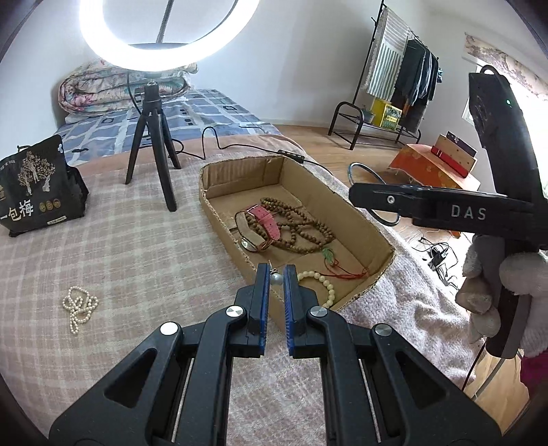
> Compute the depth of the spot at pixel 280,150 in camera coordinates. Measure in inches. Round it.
20in
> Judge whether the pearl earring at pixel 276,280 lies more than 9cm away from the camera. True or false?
true
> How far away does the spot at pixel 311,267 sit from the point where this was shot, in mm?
269mm
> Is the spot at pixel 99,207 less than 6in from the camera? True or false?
false
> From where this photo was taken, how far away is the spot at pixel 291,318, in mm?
76mm
